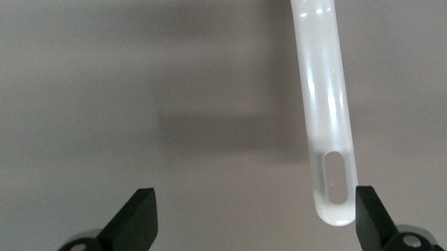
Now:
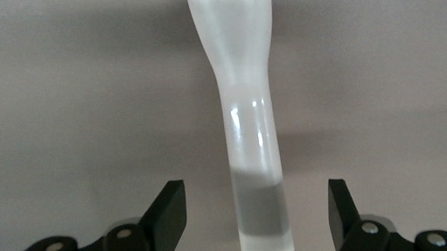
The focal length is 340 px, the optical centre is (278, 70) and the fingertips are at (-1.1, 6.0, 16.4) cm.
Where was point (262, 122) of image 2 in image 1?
[329, 36]
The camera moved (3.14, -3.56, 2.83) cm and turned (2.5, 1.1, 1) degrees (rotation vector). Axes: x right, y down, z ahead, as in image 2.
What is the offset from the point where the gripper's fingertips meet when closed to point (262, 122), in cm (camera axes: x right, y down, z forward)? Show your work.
In image 1: (329, 36)
Lens distortion: small
Corrected for the turn = (329, 36) rotated by (-2.5, -1.1, -1) degrees = (322, 50)
Disparity in y = 50 - 122 = -72 px
Pixels from centre = 50 - 70 = -20 px
Depth = (focal length · move down - pixels from centre · move ahead) / disparity = (340 · (-3.56) - (-20) · 2.83) / (-72) = (-1210.4 - (-56.6)) / (-72) = -1153.8 / (-72) = 16.0 cm
Right of the camera = (x - centre x) · depth / focal length = (262 - 278) · 16.0 / 340 = -0.8 cm
Down from the camera = (y - centre y) · depth / focal length = (122 - 70) · 16.0 / 340 = 2.4 cm
From the fingertips = (right, down, depth) - fingertips = (-0.8, 2.4, 16.0) - (-1.1, 6.0, 16.4) = (0.3, -3.6, -0.4) cm
Is that point where the fingertips would close? no
